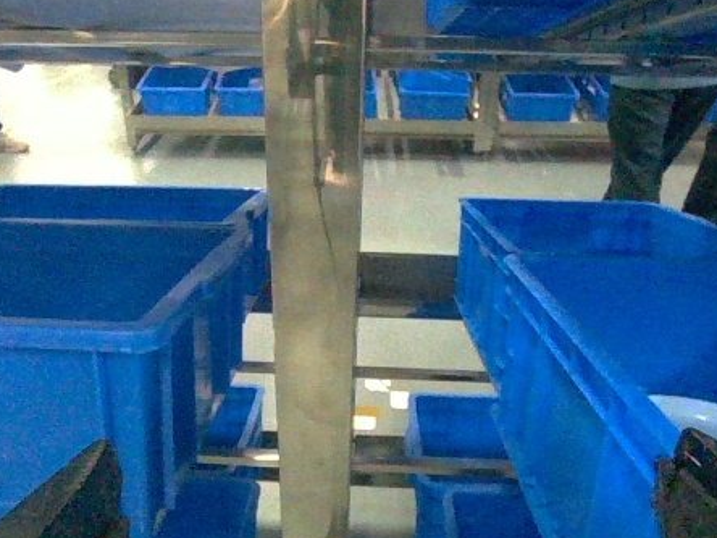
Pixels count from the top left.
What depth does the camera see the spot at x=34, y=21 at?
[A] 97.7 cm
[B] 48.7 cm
B
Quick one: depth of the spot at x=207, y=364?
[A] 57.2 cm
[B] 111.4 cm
A
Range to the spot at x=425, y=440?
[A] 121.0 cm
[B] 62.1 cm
A
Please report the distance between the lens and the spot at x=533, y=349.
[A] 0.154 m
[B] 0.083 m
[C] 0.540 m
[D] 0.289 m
C
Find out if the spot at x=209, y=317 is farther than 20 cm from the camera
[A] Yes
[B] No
A
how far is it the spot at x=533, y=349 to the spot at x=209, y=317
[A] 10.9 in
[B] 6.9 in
A
